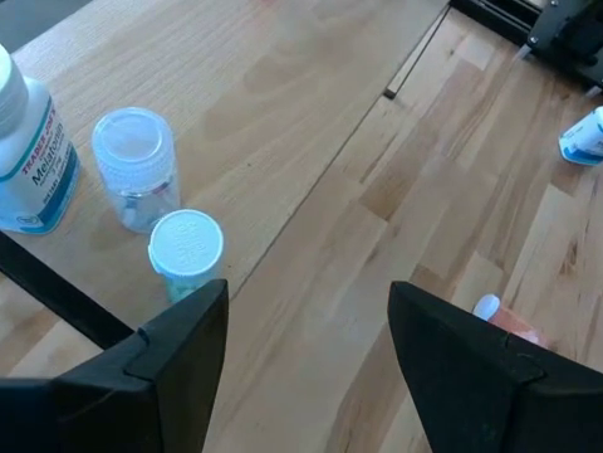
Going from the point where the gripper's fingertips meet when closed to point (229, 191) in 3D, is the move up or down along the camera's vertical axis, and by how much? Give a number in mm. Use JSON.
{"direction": "up", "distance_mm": 39}

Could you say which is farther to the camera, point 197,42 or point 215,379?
point 197,42

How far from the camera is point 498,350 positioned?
70 mm

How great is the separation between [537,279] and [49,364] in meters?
0.45

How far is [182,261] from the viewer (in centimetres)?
14.3

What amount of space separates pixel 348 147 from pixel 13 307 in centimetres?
34.6

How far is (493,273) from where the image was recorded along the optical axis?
1.368 feet

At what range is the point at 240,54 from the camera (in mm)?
271

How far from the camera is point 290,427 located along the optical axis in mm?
315

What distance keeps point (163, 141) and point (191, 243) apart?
0.157 feet

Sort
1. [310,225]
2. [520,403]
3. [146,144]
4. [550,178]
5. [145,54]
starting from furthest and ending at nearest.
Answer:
[550,178] → [310,225] → [145,54] → [146,144] → [520,403]

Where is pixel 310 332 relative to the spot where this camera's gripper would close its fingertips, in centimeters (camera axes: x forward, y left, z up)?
(24.1, -0.3, -7.1)

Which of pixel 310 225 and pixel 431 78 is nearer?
pixel 310 225

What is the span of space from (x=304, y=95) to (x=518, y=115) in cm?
37.8

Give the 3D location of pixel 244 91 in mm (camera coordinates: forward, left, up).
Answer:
(259, 37, 86)

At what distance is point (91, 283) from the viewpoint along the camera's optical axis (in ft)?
0.62

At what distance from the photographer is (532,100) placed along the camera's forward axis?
54.5cm

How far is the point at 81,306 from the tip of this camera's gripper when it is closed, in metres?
0.10

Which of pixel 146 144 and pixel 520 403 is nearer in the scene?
pixel 520 403

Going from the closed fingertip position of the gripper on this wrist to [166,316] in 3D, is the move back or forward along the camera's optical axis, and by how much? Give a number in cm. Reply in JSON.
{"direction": "back", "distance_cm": 3.0}

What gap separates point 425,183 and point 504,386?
1.327 feet

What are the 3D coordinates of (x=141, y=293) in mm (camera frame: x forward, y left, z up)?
(193, 78, -33)

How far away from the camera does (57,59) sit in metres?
0.24

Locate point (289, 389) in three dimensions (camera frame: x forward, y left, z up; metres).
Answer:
(0.327, 0.010, -0.132)

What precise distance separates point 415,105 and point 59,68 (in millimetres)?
386

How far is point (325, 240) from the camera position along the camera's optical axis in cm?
39.1

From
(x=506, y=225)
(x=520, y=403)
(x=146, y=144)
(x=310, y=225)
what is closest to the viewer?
(x=520, y=403)
